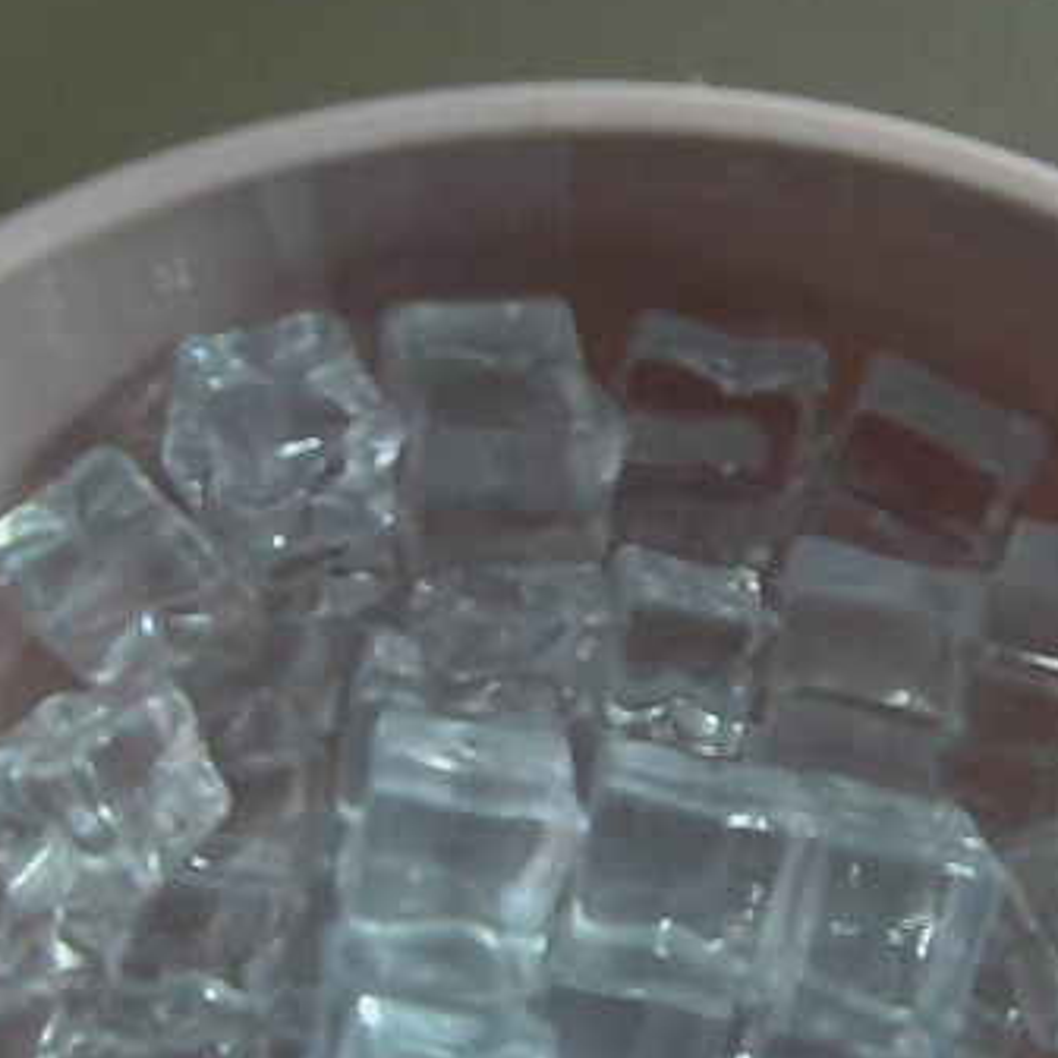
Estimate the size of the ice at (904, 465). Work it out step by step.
Physical size ≈ 2.2 cm
Edge pixels: (834, 433), (1011, 515)
Size in pixels = √((1011 − 834)² + (515 − 433)²) = 195 px
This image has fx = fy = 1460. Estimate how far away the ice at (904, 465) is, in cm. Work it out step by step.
Depth = focal length × physical size ÷ size in pixels = 1460 × 2.2 ÷ 195 = 16.5 cm
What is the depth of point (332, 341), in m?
0.151
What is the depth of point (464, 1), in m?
0.198
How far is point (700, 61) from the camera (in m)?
0.202
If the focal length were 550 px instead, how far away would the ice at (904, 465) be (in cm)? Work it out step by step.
Depth = focal length × physical size ÷ size in pixels = 550 × 2.2 ÷ 195 = 6.2 cm
